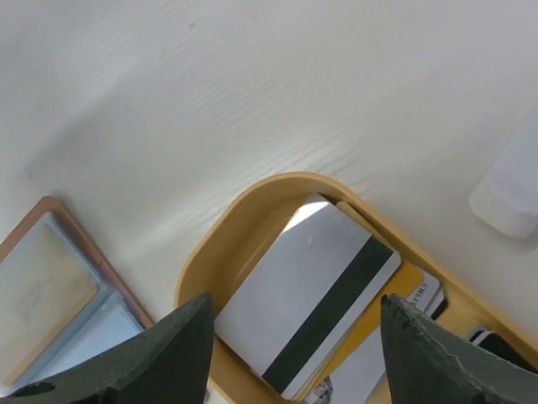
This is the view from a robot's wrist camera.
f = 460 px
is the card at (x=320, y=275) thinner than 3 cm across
no
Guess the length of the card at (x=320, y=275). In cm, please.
That's around 8.6 cm.
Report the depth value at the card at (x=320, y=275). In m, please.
Roughly 0.219 m from the viewpoint.
